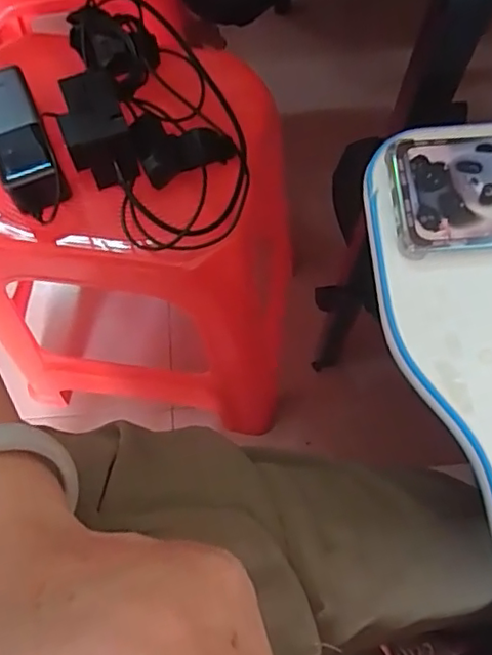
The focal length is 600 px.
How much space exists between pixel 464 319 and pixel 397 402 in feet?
2.042

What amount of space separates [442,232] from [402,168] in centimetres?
4.9

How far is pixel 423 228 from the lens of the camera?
360 millimetres

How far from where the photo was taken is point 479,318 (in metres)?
0.349

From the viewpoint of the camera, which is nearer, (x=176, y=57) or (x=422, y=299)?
(x=422, y=299)

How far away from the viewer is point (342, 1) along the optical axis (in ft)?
4.351

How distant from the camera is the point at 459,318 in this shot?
0.350m

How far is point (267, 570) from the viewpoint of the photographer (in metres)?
0.369

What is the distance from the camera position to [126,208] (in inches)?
22.28

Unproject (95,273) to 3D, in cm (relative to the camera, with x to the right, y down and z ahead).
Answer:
(-15.0, -5.2, 60.4)

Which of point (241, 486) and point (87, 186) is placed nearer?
point (241, 486)

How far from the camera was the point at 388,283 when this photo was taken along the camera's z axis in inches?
14.13

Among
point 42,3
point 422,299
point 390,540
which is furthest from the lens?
point 42,3

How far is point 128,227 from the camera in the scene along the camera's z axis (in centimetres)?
57.1

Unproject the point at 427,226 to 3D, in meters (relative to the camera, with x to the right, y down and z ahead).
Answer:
(0.107, -0.058, 0.361)

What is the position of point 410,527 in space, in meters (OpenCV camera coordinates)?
(0.113, 0.139, 0.406)

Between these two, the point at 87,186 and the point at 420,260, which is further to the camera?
the point at 87,186

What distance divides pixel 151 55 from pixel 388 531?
0.520m

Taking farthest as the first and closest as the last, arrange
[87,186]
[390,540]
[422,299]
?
1. [87,186]
2. [390,540]
3. [422,299]

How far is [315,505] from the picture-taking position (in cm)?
40.0

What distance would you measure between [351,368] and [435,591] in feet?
1.938

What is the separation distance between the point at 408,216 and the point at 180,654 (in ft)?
0.975

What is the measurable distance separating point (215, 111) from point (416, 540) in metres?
0.463
